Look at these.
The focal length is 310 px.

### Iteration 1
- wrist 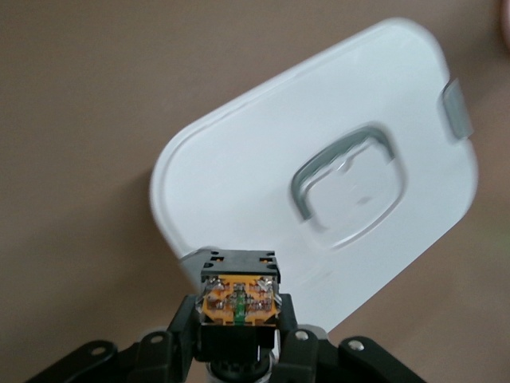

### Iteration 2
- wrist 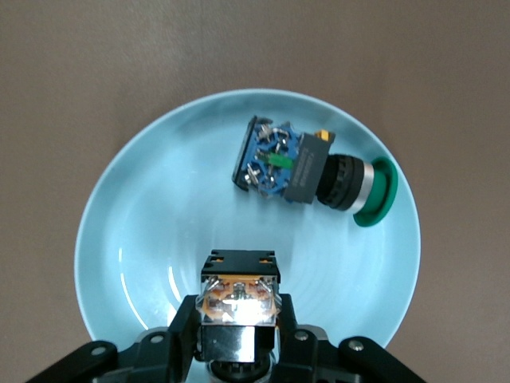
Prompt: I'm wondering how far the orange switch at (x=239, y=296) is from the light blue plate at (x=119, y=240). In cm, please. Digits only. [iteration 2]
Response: 8

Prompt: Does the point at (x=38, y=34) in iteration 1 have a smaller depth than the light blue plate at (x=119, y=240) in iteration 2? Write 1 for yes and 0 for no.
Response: 0

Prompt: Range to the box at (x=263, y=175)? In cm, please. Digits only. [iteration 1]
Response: 27

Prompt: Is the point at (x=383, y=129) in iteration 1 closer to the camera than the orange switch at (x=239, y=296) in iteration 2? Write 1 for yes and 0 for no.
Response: 0

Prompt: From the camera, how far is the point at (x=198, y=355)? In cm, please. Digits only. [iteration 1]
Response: 14

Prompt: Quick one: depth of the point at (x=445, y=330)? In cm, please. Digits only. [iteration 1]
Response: 59

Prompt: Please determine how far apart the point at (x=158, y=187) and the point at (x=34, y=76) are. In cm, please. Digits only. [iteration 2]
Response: 8

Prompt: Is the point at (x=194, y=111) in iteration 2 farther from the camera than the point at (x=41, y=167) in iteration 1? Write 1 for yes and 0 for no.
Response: 0

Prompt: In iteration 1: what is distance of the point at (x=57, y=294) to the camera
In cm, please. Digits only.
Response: 35

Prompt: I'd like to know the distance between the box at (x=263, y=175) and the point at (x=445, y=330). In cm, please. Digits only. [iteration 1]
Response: 55

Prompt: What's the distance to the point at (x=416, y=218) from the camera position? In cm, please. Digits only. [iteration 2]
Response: 17

